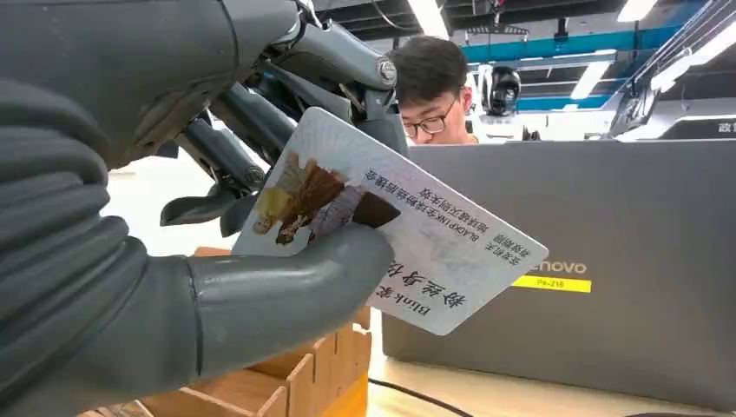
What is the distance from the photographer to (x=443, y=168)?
377mm

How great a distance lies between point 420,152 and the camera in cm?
37.7

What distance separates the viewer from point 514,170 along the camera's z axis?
36.1 cm
